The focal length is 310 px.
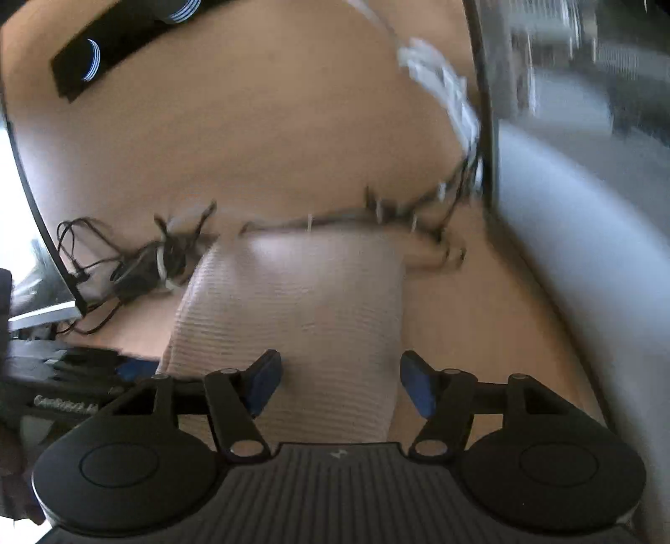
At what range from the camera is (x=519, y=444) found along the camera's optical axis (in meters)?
0.052

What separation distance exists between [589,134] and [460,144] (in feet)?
0.640

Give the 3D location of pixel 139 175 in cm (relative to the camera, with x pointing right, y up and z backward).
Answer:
(-27.0, 14.8, -33.3)

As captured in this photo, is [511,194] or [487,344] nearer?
[487,344]

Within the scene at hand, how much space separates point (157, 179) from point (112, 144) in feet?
0.290

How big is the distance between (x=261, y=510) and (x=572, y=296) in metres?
0.245

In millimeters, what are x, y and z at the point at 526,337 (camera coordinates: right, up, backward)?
(138, -38, -201)

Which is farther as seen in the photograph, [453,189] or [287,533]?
[453,189]

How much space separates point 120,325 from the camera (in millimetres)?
361

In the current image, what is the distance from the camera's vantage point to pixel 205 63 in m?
0.257

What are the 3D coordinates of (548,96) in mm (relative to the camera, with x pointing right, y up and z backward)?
(201, 183, -209)

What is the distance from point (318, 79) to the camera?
0.923ft

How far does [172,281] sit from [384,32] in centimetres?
39.7

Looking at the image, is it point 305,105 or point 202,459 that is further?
point 305,105

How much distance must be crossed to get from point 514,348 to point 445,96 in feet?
0.884

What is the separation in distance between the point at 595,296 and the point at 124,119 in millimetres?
515

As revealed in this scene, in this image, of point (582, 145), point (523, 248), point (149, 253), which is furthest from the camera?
point (149, 253)

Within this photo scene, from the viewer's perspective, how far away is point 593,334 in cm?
16.5

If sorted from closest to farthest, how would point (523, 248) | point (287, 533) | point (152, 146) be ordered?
point (287, 533)
point (523, 248)
point (152, 146)

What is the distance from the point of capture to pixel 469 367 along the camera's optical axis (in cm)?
20.0

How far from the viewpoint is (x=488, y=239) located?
0.292 meters

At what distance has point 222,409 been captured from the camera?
0.227 ft

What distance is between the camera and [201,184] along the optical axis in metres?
0.352
